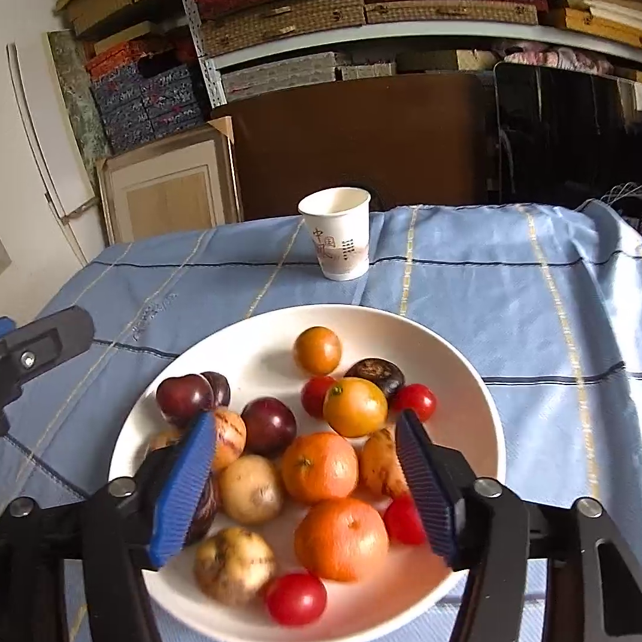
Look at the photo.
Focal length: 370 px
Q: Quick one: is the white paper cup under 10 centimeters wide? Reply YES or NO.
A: YES
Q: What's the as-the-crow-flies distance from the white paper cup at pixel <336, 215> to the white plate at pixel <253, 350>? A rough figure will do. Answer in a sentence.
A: They're about 15 centimeters apart.
